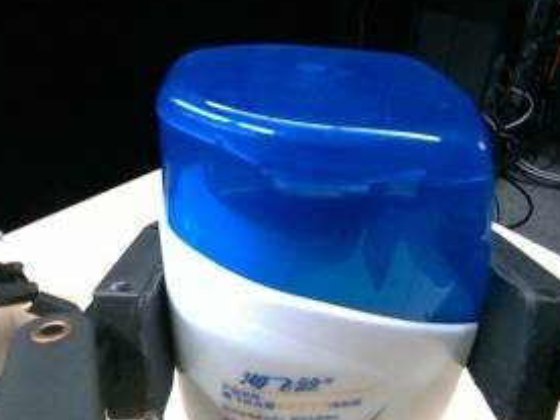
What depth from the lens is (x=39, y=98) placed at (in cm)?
77.1

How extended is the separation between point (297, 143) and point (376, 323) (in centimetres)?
3.0

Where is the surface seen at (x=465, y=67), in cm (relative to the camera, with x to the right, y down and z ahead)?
(51.4, -39.4, 123.1)

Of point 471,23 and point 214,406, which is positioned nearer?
point 214,406

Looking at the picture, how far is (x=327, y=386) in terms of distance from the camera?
0.070 metres

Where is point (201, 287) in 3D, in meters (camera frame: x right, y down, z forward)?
(-0.012, 0.012, 0.068)

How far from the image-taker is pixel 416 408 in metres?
0.077

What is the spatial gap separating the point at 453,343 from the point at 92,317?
59mm

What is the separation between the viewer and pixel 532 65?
1.484 meters

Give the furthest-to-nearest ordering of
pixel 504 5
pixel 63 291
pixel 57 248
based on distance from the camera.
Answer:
pixel 504 5
pixel 57 248
pixel 63 291

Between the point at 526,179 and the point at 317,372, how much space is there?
71.19 inches

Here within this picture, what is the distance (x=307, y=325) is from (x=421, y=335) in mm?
19

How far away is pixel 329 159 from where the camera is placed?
0.189 feet

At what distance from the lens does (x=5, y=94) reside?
0.730m

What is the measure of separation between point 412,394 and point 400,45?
54.57 inches

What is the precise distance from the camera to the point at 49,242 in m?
0.477

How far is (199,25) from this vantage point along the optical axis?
0.925 m

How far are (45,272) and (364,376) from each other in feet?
1.477

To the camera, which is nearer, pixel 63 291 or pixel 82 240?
pixel 63 291

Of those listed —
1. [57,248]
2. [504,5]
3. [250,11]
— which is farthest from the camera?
[504,5]

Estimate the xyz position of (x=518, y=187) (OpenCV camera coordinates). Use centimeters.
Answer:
(85.8, -8.0, 160.1)

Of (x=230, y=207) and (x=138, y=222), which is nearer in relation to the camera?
(x=230, y=207)

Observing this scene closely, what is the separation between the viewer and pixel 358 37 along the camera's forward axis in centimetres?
126.6
